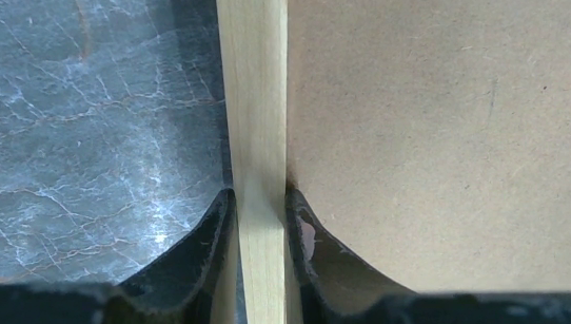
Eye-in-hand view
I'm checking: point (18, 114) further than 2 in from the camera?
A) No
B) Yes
B)

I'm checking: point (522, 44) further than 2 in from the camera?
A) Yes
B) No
A)

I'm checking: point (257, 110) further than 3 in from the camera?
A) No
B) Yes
B)

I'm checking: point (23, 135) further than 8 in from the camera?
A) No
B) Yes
A)

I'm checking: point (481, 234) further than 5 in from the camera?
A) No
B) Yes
B)

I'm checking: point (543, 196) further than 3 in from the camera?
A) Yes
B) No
A)

